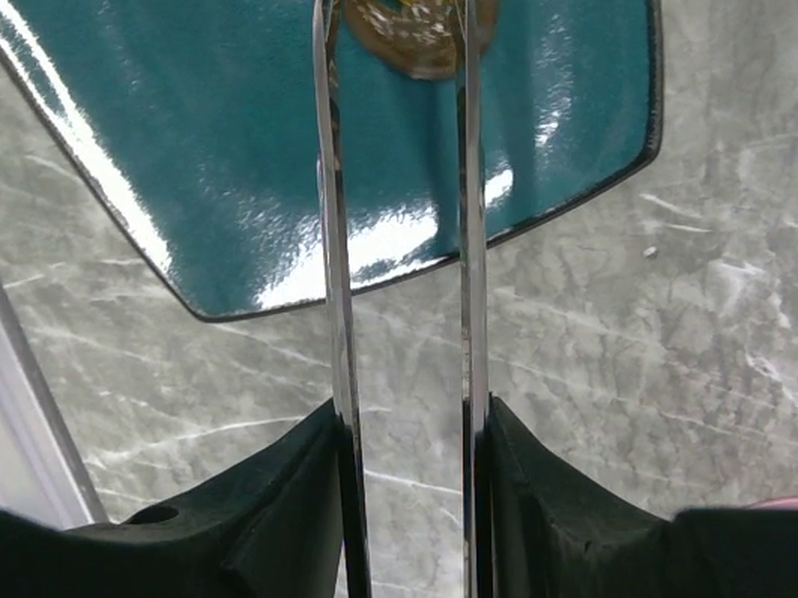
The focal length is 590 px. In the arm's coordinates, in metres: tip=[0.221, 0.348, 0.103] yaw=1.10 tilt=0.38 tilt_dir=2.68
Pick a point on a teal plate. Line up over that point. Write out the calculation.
Teal plate: pixel (170, 81)
Spot straight below the gripper: (426, 271)
Gap right in the image ≈ -0.078 m
Gap up in the image ≈ 0.070 m
Image right, in the arm's axes = (cos(yaw), sin(yaw)) = (cos(1.10), sin(1.10)) = (0.454, 0.891)
Image up, in the arm's axes = (-sin(yaw), cos(yaw)) = (-0.891, 0.454)
Move = gap right * image right + gap up * image up = -0.078 * (0.454, 0.891) + 0.070 * (-0.891, 0.454) = (-0.098, -0.038) m
Target = tip + move = (0.221, 0.348) + (-0.098, -0.038) = (0.123, 0.310) m
Distance to move = sqrt((-0.098)^2 + (-0.038)^2) = 0.105 m
Lined up before the move (within 0.02 m)? 0.105 >= 0.02, so no
